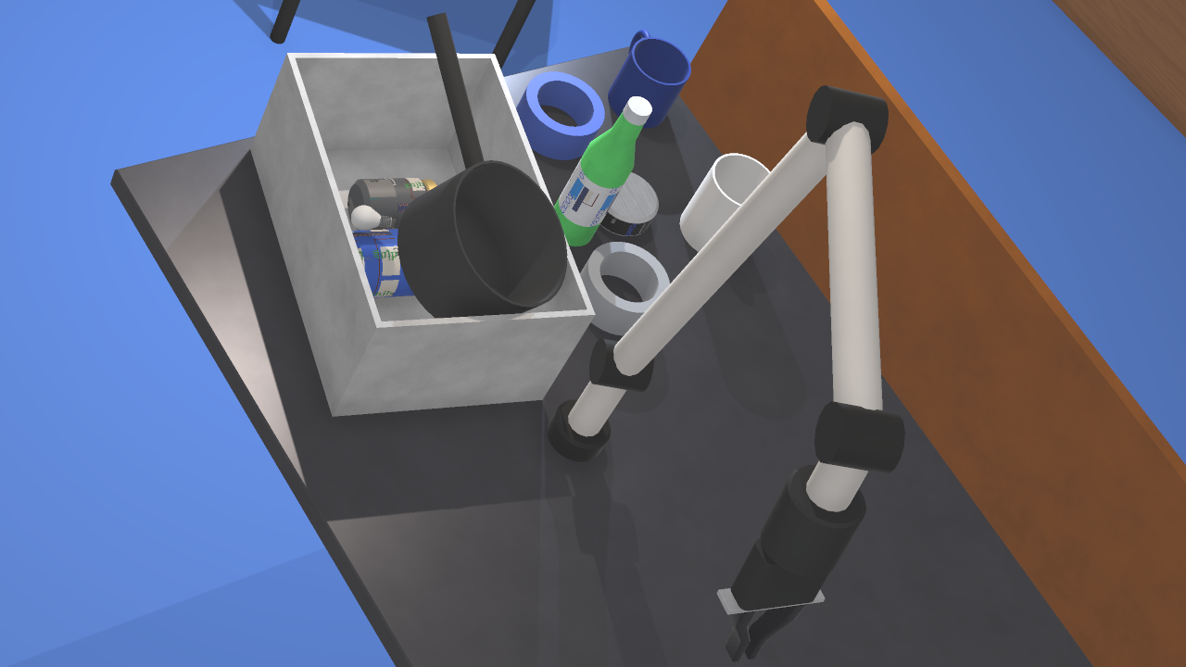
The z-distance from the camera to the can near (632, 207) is 2.7 metres.
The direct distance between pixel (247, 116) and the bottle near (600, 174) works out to 1.4 metres.
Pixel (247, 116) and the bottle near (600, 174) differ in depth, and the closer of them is the bottle near (600, 174).
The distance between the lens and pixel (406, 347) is 2.3 metres.
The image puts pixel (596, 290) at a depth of 2.6 metres.
